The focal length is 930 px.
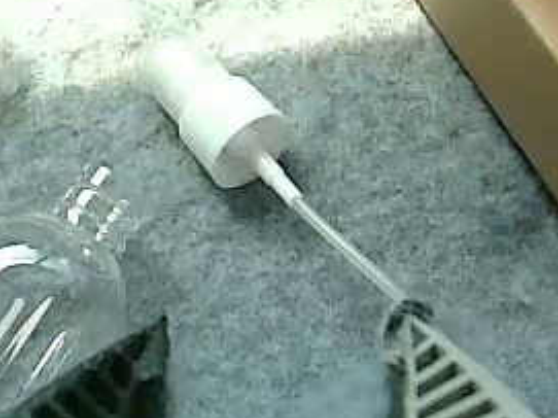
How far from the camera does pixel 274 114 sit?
8.68 inches

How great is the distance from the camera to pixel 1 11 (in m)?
0.262

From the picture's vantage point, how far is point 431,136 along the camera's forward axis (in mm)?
233

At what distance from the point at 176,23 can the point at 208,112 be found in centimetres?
4.5

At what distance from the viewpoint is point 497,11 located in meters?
0.207

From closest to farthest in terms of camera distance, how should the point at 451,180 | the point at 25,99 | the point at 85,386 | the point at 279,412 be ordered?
the point at 85,386, the point at 279,412, the point at 451,180, the point at 25,99

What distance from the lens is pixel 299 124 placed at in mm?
238

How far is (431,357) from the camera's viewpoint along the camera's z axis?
0.124 metres

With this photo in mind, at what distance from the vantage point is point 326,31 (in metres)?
0.250

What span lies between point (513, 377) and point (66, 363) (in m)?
0.100

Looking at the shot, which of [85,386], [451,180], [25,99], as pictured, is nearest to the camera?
[85,386]

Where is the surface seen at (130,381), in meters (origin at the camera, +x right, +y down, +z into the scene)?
(-0.019, 0.022, 0.119)

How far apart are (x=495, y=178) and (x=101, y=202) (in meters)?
0.096

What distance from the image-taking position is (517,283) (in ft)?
0.707

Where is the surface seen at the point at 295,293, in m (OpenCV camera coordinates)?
(0.004, 0.020, 0.218)

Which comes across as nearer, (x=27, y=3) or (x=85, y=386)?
(x=85, y=386)

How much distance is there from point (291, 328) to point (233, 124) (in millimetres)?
49

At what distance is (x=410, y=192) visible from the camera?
0.227m

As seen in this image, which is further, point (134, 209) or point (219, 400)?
point (134, 209)

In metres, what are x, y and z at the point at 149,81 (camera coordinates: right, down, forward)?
(-0.035, -0.034, 0.246)

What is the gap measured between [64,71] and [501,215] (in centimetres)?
12.0

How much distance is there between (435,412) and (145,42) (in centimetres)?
16.7
